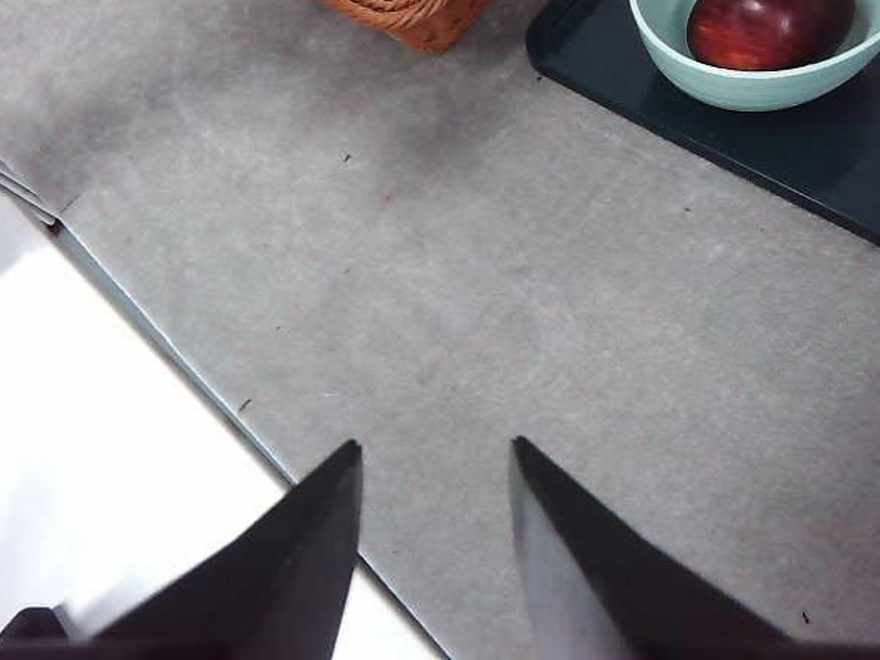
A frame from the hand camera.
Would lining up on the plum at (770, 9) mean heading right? yes
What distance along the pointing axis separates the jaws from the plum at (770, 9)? Still 8.3 inches.
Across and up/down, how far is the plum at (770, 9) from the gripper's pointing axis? You'd move 5.7 inches right and 3.3 inches up.
